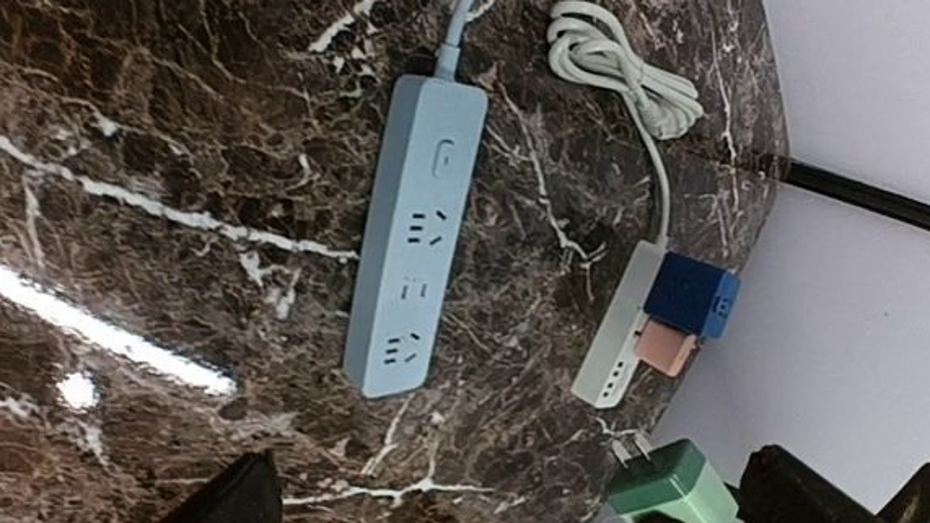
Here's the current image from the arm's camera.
Input: If a crop box centered on the plug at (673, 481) were slid until it was centered on the white power strip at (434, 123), would it slide left or right?
Output: left
Input: Would moving the white power strip rightward in the camera view bring it horizontally closer to the plug?
Output: yes
Input: In a top-to-bottom list of what's in the photo, would the plug be placed ahead of the white power strip?
Output: no
